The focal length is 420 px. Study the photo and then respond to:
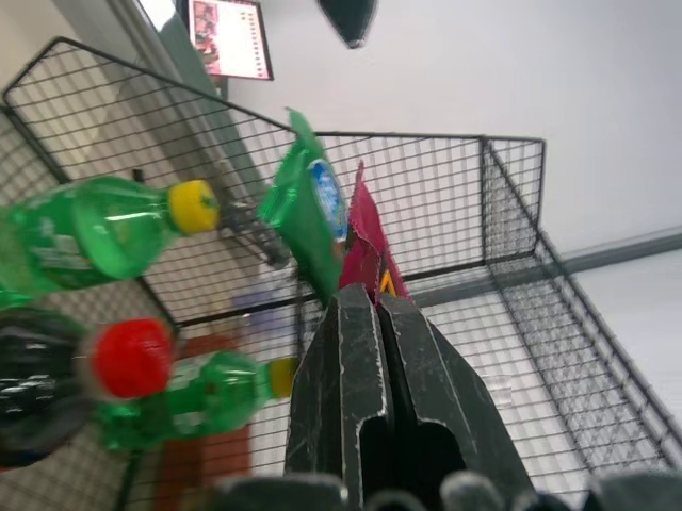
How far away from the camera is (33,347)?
6.10 inches

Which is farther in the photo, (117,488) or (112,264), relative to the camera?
(117,488)

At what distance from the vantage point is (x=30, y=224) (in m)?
0.207

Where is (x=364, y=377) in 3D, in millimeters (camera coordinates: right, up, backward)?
(4, -19, -64)

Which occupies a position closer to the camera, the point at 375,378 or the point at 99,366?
the point at 375,378

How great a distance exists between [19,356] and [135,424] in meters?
0.169

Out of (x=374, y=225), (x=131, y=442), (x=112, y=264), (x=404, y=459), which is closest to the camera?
(x=404, y=459)

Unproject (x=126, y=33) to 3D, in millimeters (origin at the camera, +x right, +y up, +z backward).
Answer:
(-205, 213, -400)

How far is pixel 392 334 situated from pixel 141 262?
0.200 meters

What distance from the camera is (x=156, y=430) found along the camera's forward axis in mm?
297

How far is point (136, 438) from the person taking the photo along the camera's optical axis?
30.2cm

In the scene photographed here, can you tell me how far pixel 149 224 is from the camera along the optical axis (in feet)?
0.729

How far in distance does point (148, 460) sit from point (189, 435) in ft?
0.263

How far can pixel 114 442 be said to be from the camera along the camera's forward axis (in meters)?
0.305

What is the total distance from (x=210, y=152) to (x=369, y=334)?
495 millimetres

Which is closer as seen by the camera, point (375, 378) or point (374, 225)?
point (375, 378)

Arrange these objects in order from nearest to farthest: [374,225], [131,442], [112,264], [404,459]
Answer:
[404,459] → [374,225] → [112,264] → [131,442]

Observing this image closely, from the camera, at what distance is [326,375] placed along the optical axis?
0.219 ft

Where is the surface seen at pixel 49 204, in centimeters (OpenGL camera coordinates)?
(-14.6, 2.5, -21.0)

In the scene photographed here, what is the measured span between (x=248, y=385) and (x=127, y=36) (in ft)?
1.154

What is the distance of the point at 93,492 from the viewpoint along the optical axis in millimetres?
307

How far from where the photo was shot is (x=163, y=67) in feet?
1.403
